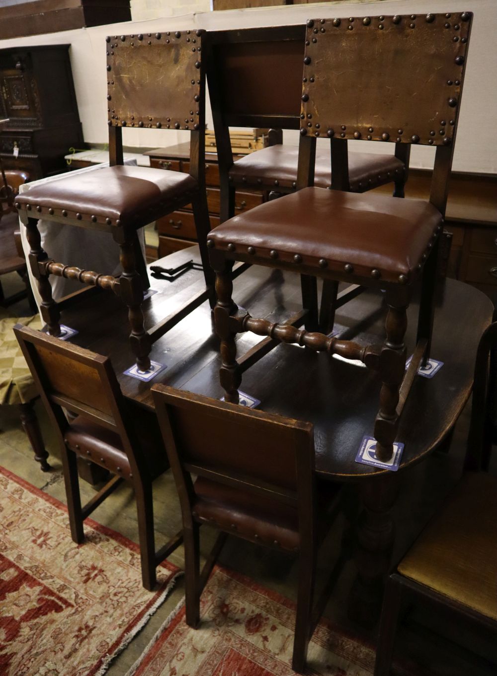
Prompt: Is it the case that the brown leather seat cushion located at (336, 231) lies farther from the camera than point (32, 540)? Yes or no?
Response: No

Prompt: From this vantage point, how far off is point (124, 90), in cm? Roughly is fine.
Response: Approx. 233 cm

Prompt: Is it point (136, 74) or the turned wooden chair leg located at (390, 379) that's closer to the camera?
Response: The turned wooden chair leg located at (390, 379)

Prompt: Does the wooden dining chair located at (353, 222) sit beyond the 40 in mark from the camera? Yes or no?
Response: Yes

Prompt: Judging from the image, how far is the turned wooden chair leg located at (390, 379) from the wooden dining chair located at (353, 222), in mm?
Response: Approx. 355 mm

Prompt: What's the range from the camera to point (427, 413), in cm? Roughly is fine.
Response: Approx. 188 cm

